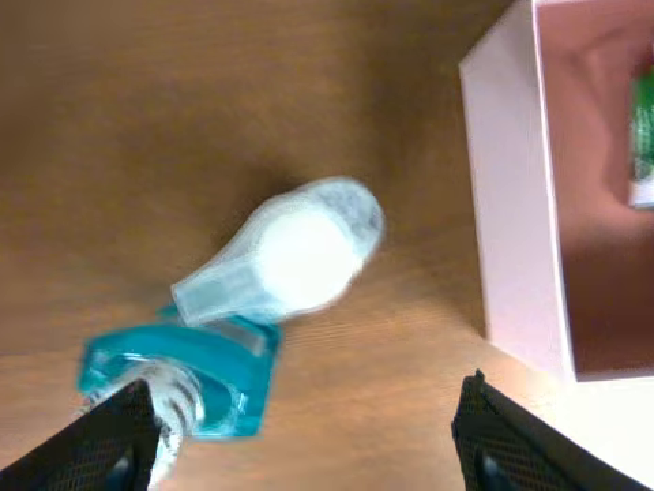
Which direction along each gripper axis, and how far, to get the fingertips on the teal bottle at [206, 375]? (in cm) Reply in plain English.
The hand-frame displacement from the fingertips to the teal bottle at [206, 375] is 3.8 cm left, 4.5 cm down and 5.8 cm forward.
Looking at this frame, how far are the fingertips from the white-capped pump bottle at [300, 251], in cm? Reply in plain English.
From the end effector fingertips to the white-capped pump bottle at [300, 251] it is 5.0 cm.
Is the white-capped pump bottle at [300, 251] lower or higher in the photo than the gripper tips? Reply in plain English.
The white-capped pump bottle at [300, 251] is higher in the photo.
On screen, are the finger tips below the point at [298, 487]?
No.
